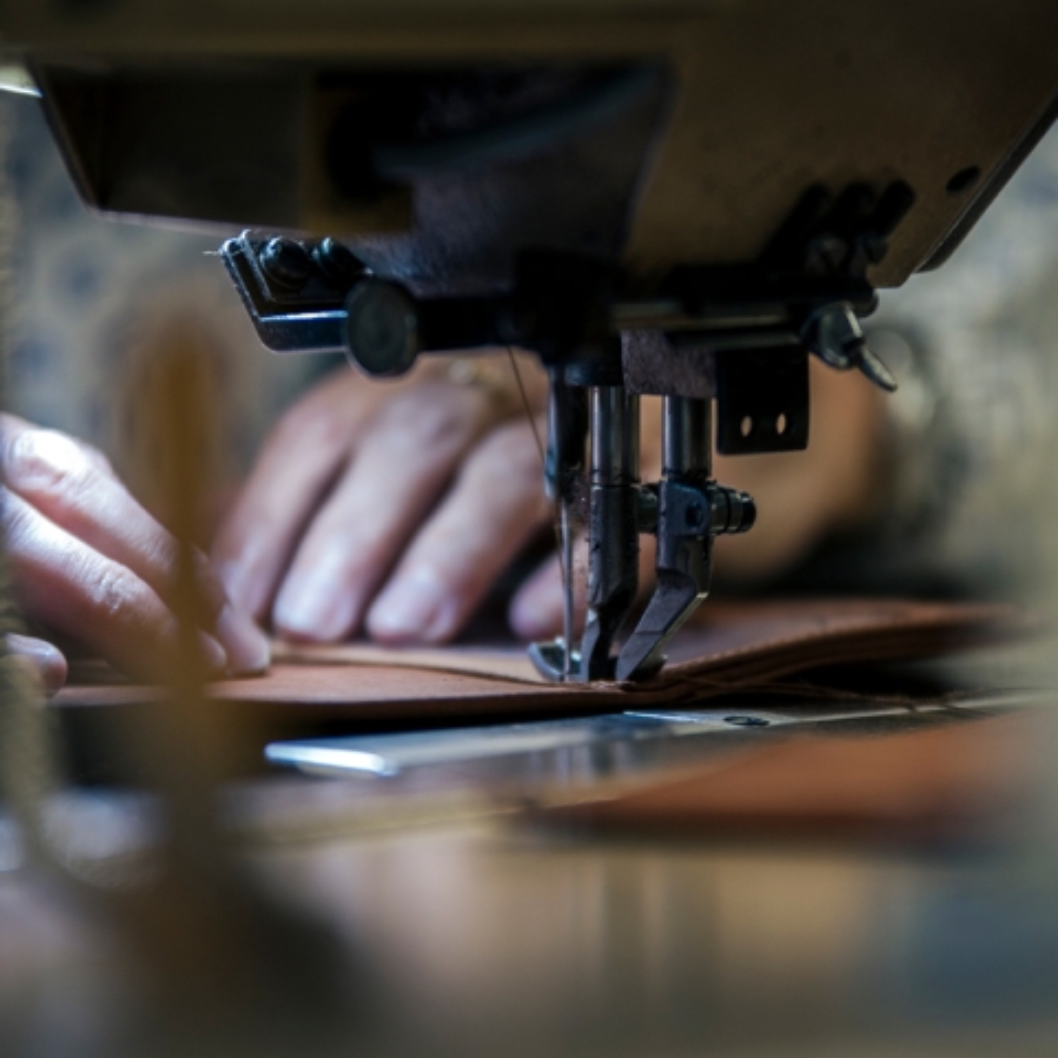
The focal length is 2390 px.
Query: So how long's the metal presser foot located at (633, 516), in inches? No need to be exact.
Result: 2 inches
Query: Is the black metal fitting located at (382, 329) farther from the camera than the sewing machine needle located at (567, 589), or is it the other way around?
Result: The sewing machine needle
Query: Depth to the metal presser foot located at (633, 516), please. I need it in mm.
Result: 443 millimetres
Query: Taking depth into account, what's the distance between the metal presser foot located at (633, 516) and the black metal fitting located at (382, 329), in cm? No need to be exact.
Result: 7 centimetres
